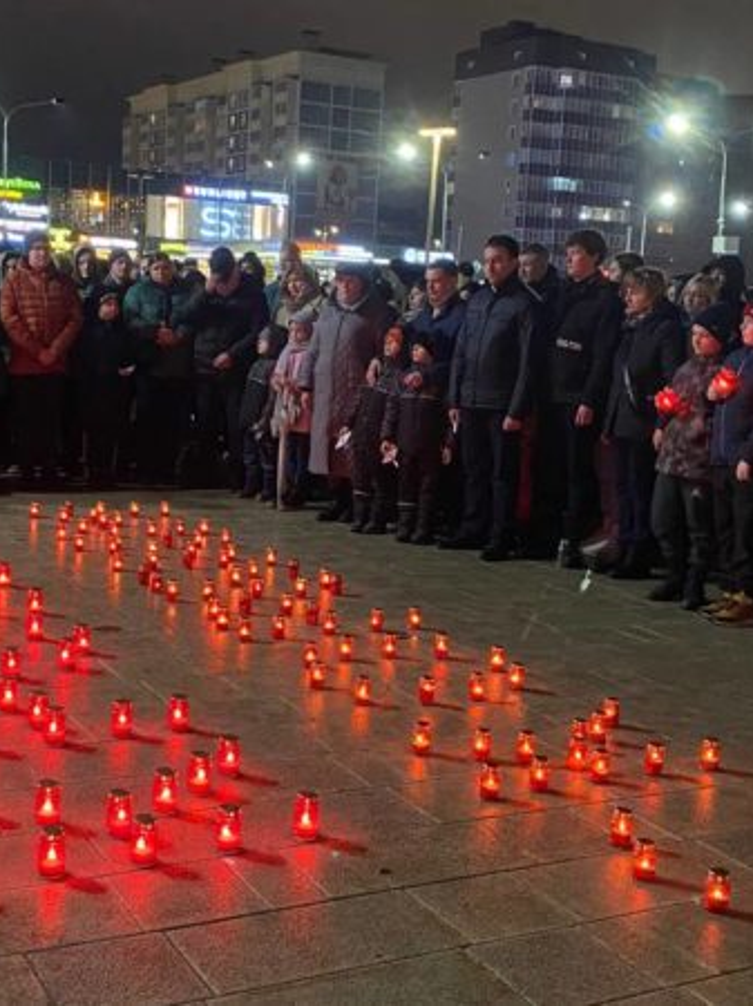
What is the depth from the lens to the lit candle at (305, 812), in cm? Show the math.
Edge pixels: (305, 790), (305, 841)
Physical size parallel to the image plane ≈ 15.6 cm
Size in the image = 841 − 790 = 51 px
Focal length ≈ 1330 px
Depth = focal length × physical size / size in the image = 1330 × 15.6 / 51 = 406.8 cm
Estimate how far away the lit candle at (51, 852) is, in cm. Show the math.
Edge pixels: (51, 825), (51, 879)
Physical size parallel to the image plane ≈ 15.2 cm
Size in the image = 879 − 825 = 54 px
Depth = focal length × physical size / size in the image = 1330 × 15.2 / 54 = 374.4 cm
